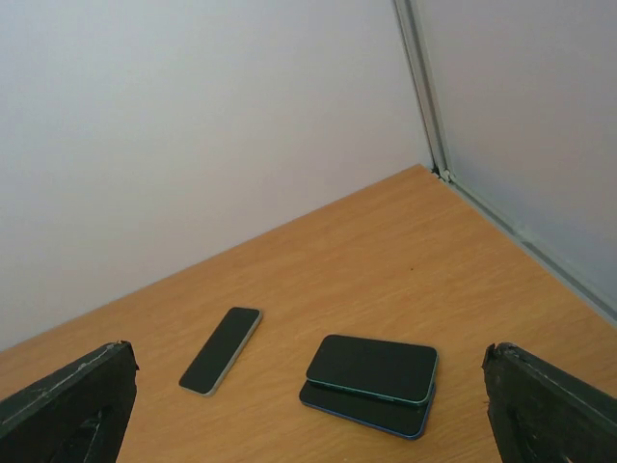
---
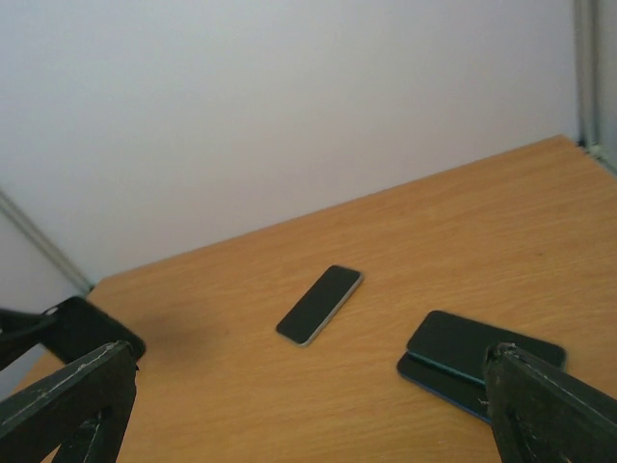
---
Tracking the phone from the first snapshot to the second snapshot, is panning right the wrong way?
no
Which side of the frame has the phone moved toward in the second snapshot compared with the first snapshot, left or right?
right
